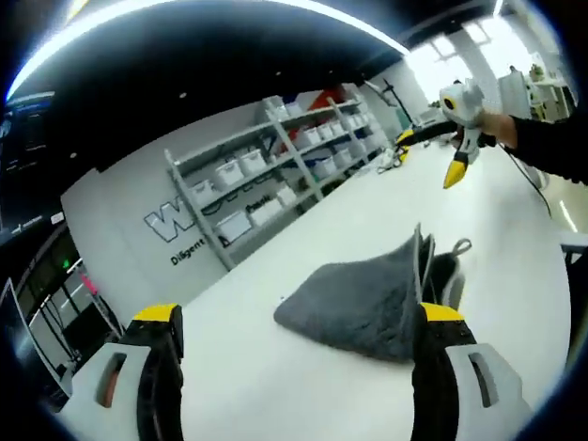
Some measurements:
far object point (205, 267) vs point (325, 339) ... point (205, 267)
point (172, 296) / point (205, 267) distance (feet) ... 2.0
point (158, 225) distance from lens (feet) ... 7.1
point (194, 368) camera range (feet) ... 1.1
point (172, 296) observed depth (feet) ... 6.8
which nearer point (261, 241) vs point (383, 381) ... point (383, 381)
